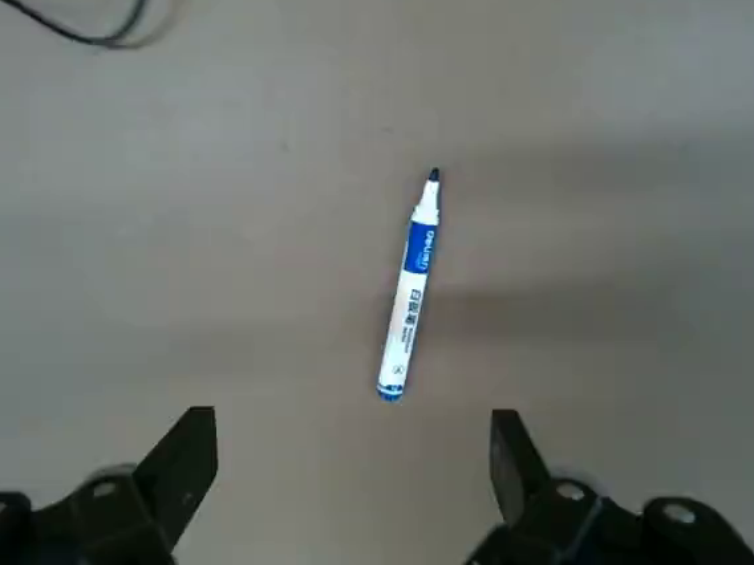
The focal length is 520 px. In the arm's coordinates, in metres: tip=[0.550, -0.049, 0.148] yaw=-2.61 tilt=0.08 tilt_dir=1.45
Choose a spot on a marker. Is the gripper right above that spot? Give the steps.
Marker: pixel (426, 212)
Where the gripper would land: (386, 292)
Offset right in the picture ≈ 0.023 m
Offset up in the picture ≈ 0.048 m
Picture right, in the arm's axes = (cos(yaw), sin(yaw)) = (cos(-2.61), sin(-2.61)) = (-0.862, -0.507)
Picture up, in the arm's axes = (-sin(yaw), cos(yaw)) = (0.507, -0.862)
Move = offset right * picture right + offset up * picture up = 0.023 * (-0.862, -0.507) + 0.048 * (0.507, -0.862) = (0.005, -0.053) m
New position = tip + move = (0.550, -0.049) + (0.005, -0.053) = (0.555, -0.102) m
Distance to move = sqrt(0.005^2 + (-0.053)^2) = 0.053 m
Lined up (within 0.02 m)? 0.053 >= 0.02, so no
